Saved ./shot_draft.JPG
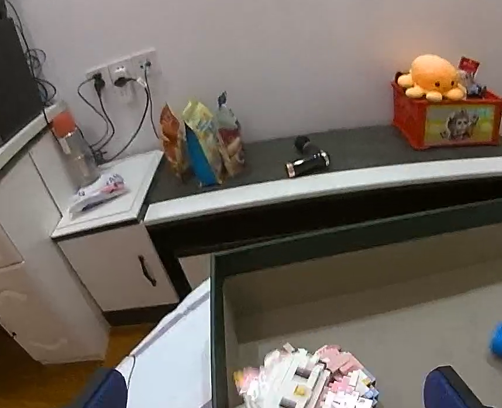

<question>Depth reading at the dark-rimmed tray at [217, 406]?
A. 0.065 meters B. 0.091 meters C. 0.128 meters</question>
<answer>C</answer>
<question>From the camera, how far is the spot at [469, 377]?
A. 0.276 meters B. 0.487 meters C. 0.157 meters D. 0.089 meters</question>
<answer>C</answer>
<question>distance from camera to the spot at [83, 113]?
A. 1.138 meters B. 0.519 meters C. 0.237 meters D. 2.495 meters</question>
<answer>A</answer>
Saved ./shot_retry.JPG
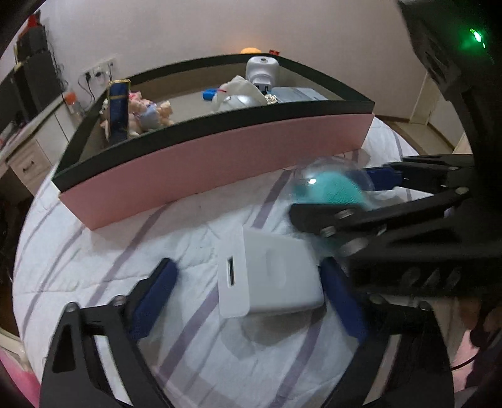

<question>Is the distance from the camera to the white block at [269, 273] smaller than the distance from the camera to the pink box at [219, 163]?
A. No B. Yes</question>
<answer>B</answer>
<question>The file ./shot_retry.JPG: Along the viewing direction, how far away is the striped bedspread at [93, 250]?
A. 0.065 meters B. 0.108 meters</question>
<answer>B</answer>
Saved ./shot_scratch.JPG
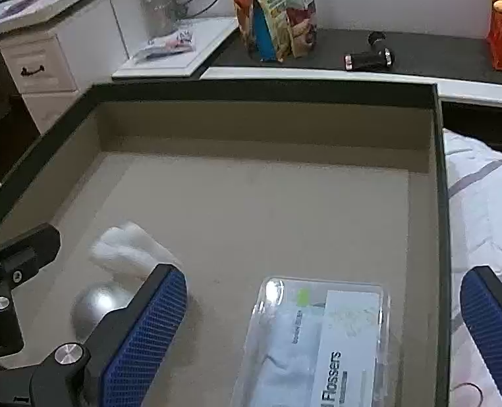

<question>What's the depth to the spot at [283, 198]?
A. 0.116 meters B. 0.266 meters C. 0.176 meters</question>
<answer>B</answer>
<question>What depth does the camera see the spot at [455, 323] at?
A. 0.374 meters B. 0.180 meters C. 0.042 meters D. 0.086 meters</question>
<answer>B</answer>
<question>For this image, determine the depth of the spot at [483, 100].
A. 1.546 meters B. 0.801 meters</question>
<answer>B</answer>
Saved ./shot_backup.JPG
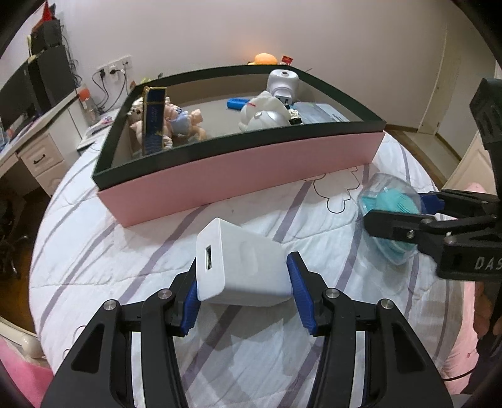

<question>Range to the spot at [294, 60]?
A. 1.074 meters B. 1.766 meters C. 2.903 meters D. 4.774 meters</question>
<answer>A</answer>
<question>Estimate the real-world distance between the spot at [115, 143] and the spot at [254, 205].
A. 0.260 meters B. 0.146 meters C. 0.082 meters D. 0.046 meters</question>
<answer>B</answer>
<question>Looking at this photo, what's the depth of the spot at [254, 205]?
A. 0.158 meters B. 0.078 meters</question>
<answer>A</answer>
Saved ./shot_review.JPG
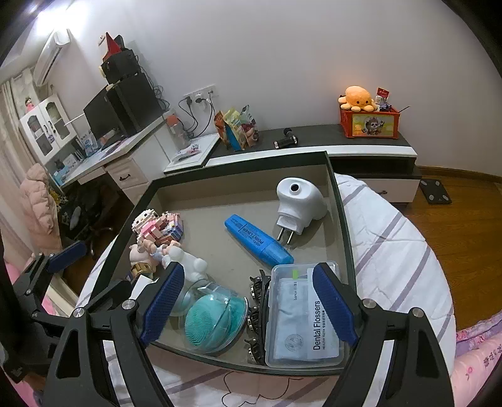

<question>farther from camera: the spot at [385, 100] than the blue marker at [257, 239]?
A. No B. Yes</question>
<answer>B</answer>
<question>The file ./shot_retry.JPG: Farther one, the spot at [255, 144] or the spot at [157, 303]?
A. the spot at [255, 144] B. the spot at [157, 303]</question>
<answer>A</answer>
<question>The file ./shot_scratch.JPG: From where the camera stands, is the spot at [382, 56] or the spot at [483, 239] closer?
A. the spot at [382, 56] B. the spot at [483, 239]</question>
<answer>B</answer>
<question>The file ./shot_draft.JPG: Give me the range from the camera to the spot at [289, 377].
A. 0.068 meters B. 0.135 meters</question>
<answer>B</answer>
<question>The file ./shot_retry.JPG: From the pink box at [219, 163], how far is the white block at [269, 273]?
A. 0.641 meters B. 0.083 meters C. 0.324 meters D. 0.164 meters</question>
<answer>B</answer>
